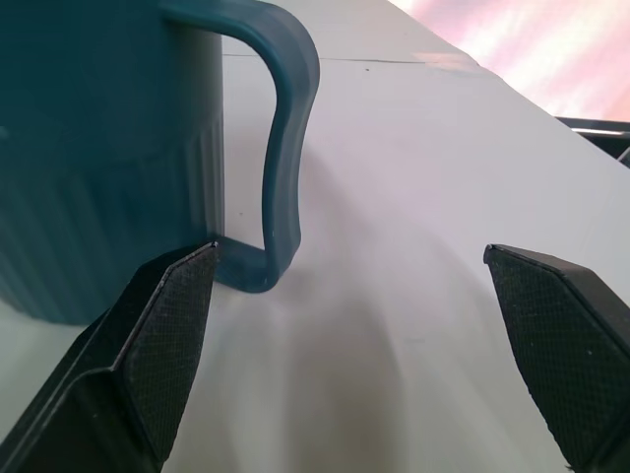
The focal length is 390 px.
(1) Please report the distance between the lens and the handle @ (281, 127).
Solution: Approximately 3.4 inches
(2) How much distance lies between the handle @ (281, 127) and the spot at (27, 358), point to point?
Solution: Approximately 3.7 inches
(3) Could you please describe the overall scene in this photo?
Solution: A dark teal plastic container with a curved handle, resembling a mug or pitcher, stands on a pale, smooth surface. Two black textured gripper fingers reach in from the lower left and right, with the left one in front of the container. A bright pinkish area is visible beyond the surface at the upper right.
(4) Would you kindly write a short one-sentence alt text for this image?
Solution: Black gripper fingers near a dark teal, mug-like container with a handle on a pale surface.
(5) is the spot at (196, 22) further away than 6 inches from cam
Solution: No
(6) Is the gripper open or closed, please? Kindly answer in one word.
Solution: Open
